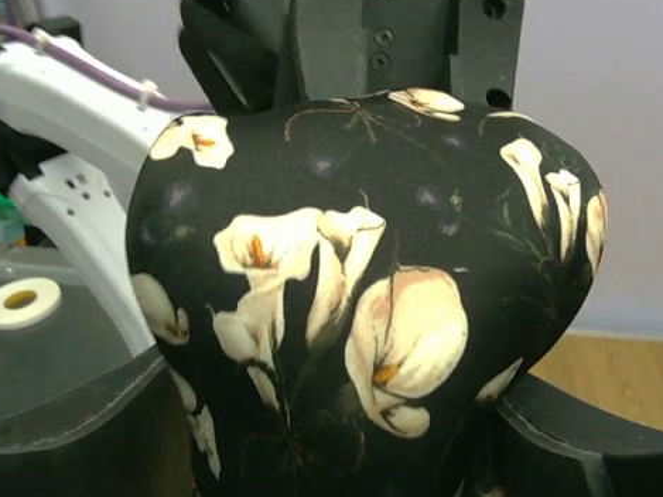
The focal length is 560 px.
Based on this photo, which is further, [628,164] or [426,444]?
[628,164]

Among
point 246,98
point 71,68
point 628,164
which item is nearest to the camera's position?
point 246,98

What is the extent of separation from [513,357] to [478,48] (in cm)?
11.1

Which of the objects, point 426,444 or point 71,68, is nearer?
point 426,444

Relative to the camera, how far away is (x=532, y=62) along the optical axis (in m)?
0.571

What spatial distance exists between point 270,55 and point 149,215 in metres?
0.172

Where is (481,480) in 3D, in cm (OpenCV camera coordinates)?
(2.5, 3.8, 9.0)

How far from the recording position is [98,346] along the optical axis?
0.699 metres

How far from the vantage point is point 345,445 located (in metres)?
0.075

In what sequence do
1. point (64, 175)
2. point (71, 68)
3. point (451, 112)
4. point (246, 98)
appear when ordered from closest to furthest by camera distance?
point (451, 112)
point (246, 98)
point (71, 68)
point (64, 175)

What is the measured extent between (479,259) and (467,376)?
0.016 metres

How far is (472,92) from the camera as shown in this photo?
6.18 inches

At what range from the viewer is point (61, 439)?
2.84 inches

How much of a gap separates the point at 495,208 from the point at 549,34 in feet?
1.813

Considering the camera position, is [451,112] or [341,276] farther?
[451,112]

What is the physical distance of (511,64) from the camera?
162 mm

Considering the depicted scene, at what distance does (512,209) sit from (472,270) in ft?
0.040

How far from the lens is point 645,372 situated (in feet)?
2.050

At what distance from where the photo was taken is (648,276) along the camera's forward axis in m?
0.680

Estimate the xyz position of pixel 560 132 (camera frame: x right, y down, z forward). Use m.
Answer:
(0.252, -0.128, 0.605)

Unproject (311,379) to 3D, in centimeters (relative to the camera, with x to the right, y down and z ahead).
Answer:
(-0.3, 1.8, 7.5)

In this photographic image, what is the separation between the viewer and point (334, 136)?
87 mm

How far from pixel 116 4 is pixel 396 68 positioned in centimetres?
56.2
